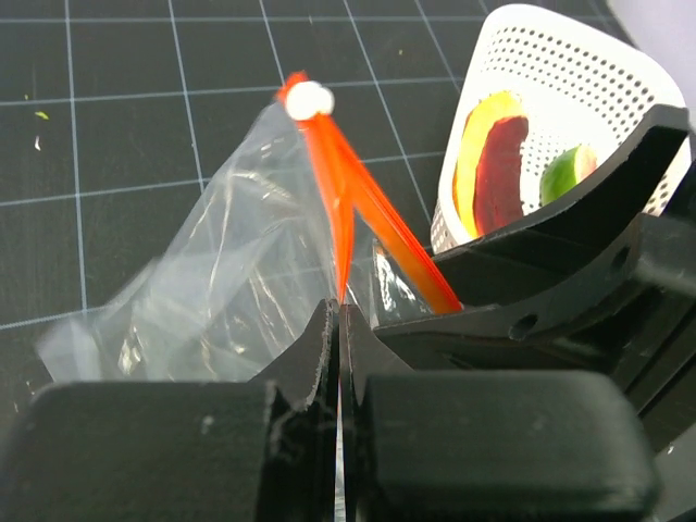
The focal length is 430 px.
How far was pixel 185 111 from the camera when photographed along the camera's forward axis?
42.5 centimetres

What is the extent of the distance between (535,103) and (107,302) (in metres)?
0.522

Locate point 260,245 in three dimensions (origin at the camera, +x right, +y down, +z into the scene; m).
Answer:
(-0.079, -0.016, 0.382)

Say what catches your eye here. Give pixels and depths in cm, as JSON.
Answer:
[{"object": "zipper", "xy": [343, 218], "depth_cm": 15.5}]

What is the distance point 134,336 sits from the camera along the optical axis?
0.330m

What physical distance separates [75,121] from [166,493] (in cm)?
46.4

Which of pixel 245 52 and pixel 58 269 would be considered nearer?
pixel 58 269

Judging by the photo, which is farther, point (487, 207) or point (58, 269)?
point (487, 207)

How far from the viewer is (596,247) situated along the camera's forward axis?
6.19 inches

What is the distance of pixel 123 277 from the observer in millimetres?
347

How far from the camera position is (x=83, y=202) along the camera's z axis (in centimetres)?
36.5

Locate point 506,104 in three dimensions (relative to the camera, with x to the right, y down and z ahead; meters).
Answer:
(0.179, -0.181, 0.484)

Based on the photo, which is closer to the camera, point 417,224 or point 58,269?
point 58,269

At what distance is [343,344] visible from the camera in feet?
0.347

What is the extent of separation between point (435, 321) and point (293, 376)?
0.078 meters

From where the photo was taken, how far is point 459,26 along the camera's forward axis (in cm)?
57.2

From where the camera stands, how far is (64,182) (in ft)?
1.212

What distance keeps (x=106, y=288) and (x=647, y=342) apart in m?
0.359
